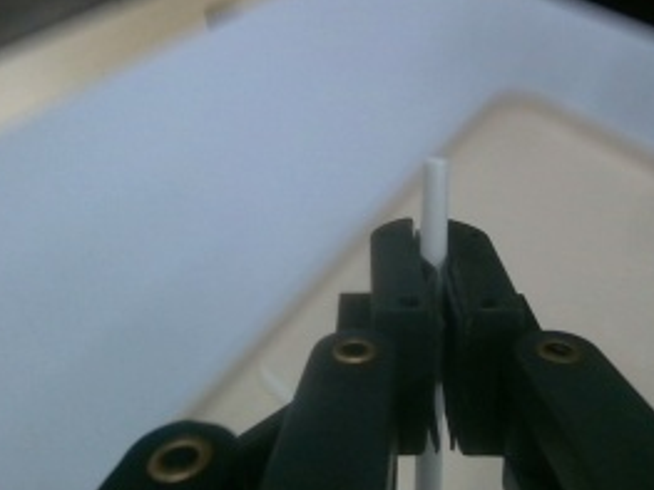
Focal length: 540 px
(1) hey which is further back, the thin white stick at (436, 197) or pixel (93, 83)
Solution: pixel (93, 83)
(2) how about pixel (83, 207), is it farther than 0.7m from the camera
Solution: no
